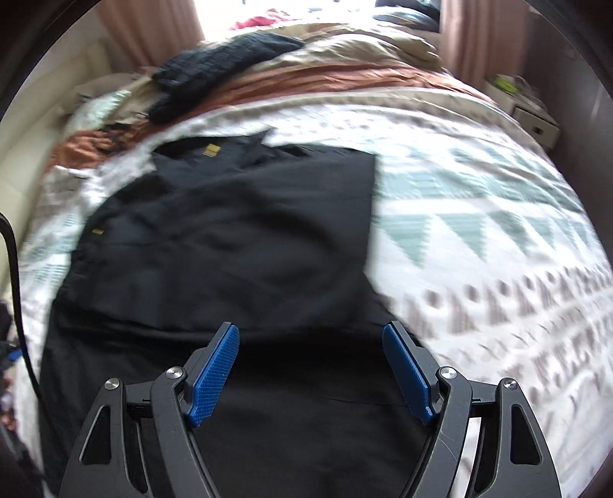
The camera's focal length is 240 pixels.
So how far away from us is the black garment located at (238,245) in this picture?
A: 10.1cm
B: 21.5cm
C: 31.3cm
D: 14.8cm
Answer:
B: 21.5cm
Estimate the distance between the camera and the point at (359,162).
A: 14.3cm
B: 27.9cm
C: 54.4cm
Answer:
B: 27.9cm
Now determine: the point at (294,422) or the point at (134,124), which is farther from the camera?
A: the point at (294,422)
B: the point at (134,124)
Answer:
B: the point at (134,124)
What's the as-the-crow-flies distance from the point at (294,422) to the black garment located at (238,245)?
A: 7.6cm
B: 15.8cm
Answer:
B: 15.8cm
